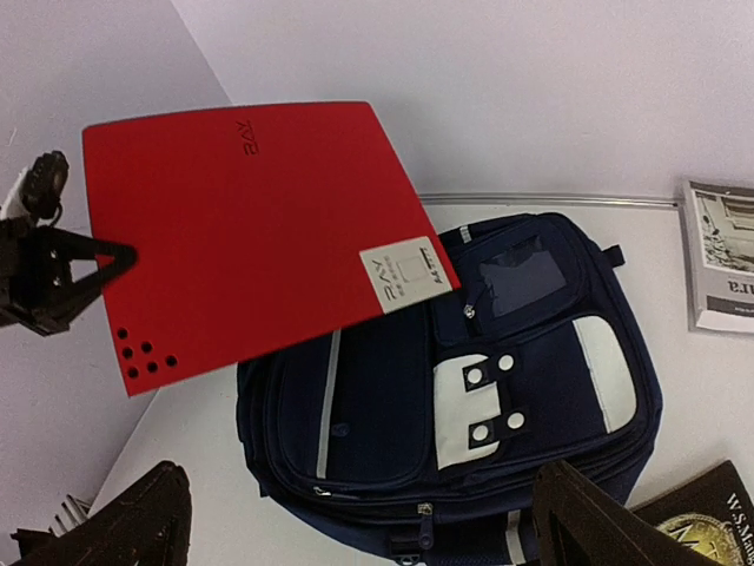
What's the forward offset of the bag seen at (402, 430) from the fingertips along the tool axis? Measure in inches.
7.7 inches.
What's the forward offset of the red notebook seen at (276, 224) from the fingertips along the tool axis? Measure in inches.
10.1 inches.
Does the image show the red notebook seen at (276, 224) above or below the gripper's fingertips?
The red notebook seen at (276, 224) appears above the gripper's fingertips in the image.
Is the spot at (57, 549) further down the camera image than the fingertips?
Yes.
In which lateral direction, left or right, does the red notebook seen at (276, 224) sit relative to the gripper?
Left, judging by the image.
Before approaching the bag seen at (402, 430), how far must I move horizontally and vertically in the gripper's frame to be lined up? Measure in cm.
It's 2.9 centimeters right and 18.8 centimeters down.
